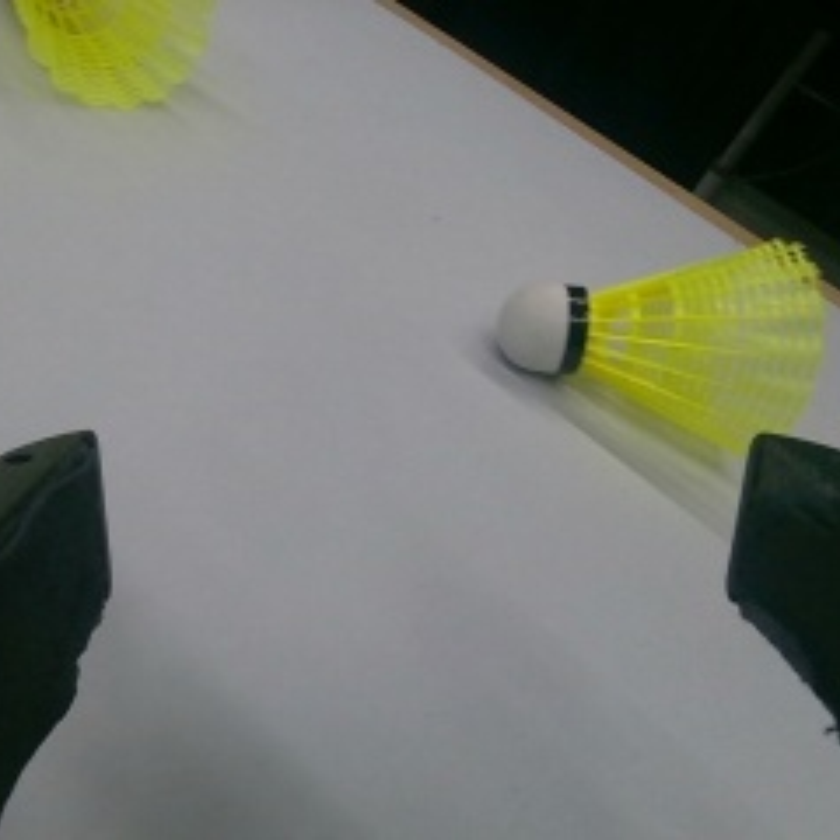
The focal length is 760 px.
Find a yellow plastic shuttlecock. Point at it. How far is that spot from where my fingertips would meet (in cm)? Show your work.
Where the fingertips would meet: at (412, 464), depth ≈ 11.2 cm
Yellow plastic shuttlecock: at (120, 47), depth ≈ 26.6 cm
Forward = object depth − fingertip depth = 26.6 − 11.2 = 15.4 cm
Right of the fingertips ≈ -9.0 cm
Down from the fingertips ≈ -13.7 cm
Total distance = √(forward² + right² + down²) = √(15.4² + (-9.0)² + (-13.7)²) = 22.5 cm
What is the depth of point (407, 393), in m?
0.204
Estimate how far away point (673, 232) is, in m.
0.363
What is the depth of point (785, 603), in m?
0.087
